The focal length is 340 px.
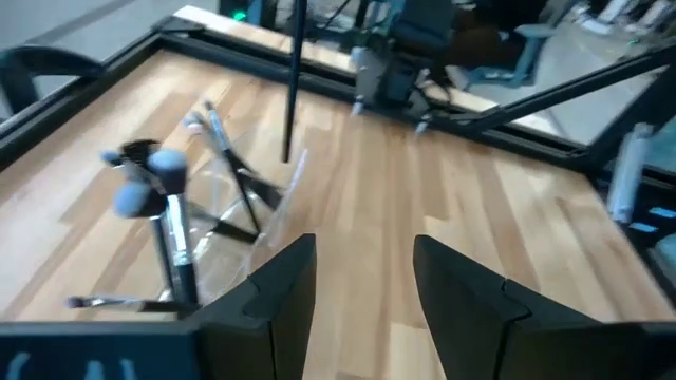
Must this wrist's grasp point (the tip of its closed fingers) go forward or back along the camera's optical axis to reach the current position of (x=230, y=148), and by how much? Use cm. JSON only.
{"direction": "forward", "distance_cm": 15.9}

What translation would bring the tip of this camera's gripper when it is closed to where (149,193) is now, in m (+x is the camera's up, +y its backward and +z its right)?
(0.019, -0.082, -0.117)

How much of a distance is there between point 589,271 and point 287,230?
0.372 meters

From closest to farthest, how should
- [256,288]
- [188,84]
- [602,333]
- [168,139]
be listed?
[602,333] → [256,288] → [168,139] → [188,84]

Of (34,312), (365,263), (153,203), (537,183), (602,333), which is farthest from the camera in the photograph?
(537,183)

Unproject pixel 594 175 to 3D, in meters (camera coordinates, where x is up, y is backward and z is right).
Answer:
(0.030, -0.579, 0.433)

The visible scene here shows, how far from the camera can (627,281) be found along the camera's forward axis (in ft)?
1.385

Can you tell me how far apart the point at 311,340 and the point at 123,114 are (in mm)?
331

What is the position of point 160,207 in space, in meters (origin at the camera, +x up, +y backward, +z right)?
(-0.008, -0.199, -0.106)

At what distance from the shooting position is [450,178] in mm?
476

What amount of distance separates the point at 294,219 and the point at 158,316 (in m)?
0.148

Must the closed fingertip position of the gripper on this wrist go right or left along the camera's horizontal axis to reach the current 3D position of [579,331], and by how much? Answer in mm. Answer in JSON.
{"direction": "right", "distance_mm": 22}

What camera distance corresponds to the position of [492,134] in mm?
564

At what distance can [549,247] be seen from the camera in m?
0.428

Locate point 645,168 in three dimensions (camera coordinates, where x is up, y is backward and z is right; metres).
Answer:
(0.046, -0.624, 0.563)

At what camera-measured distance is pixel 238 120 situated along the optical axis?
441mm

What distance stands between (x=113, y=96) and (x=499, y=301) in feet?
1.571

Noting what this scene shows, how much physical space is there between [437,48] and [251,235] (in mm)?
357

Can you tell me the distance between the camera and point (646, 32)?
13.549 ft

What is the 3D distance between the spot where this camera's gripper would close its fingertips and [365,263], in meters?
0.233

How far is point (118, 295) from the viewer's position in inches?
10.02

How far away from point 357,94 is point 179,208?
383mm

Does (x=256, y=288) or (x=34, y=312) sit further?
(x=34, y=312)

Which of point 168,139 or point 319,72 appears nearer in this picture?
point 168,139

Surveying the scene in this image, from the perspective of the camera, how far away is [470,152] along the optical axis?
21.37 inches

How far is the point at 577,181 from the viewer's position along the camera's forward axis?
1.873 ft

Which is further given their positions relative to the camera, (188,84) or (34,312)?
(188,84)
